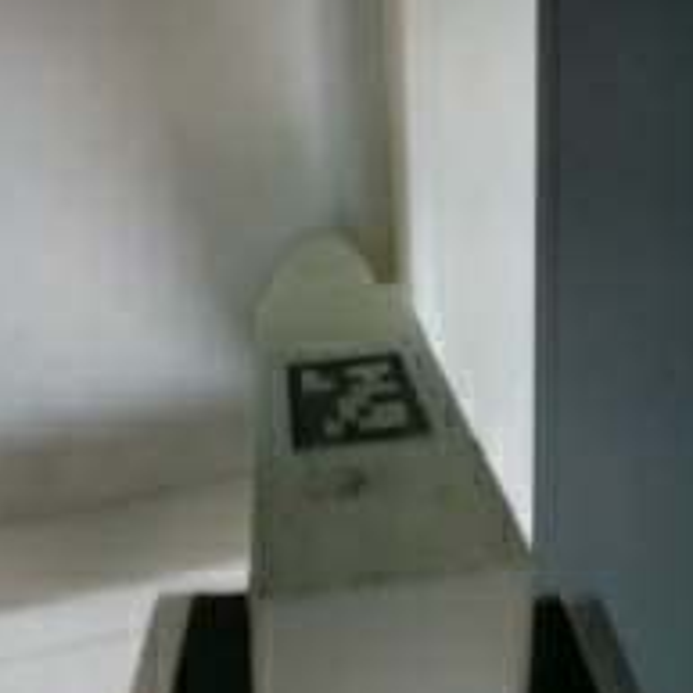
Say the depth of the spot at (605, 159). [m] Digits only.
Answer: 0.152
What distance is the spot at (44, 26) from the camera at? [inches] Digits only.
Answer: 5.1
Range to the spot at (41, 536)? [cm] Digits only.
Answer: 14.0
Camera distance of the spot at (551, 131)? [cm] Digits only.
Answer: 14.9
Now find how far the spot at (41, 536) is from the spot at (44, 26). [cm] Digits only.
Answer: 6.9
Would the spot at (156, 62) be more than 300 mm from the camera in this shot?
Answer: No
